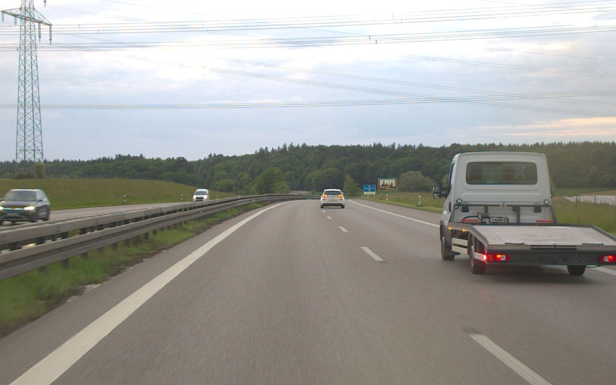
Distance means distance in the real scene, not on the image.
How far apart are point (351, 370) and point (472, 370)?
3.31 ft

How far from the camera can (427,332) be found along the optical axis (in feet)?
43.7

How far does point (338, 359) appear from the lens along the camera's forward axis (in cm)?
1118

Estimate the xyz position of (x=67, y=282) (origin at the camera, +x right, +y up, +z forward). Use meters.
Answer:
(-3.27, -1.21, 17.34)

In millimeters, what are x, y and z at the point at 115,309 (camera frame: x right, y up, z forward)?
(-2310, -1402, 15272)

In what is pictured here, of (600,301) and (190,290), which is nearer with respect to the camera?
(600,301)

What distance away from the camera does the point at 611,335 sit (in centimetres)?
1323

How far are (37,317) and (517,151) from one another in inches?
471

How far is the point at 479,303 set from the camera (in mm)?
16704

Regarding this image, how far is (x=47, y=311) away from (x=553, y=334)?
567 centimetres

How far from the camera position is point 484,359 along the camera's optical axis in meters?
11.3

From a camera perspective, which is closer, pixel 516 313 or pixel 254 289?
pixel 516 313

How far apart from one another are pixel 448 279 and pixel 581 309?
4.84 m

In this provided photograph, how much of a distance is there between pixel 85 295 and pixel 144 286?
1704 millimetres

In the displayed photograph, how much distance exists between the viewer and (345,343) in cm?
1232

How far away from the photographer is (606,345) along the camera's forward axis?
1236 cm

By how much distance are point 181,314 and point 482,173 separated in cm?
1005

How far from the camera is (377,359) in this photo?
11193mm

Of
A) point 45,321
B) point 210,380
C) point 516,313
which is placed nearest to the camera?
point 210,380

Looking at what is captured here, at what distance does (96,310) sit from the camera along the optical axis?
49.9ft

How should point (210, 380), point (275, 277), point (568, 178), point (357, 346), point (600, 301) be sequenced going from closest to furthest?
point (210, 380), point (357, 346), point (600, 301), point (275, 277), point (568, 178)

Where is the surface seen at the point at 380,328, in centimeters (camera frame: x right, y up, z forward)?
(77, -144, 1366)

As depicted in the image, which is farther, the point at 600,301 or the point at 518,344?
the point at 600,301
